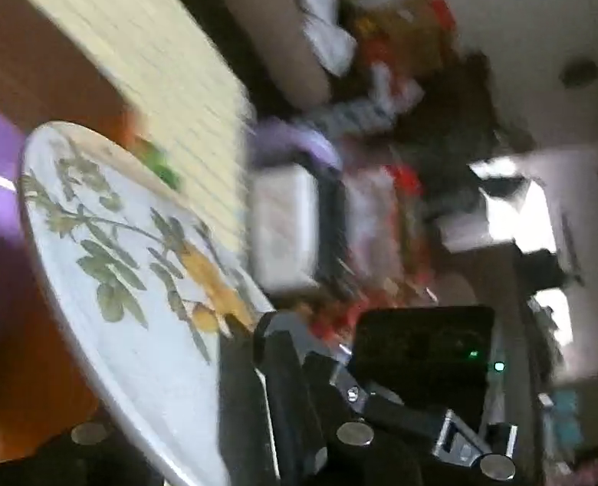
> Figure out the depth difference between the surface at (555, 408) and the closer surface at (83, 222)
approx. 1.81 m
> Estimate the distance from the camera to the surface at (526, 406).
approx. 1.84 m
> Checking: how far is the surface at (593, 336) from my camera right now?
approx. 3.11 m
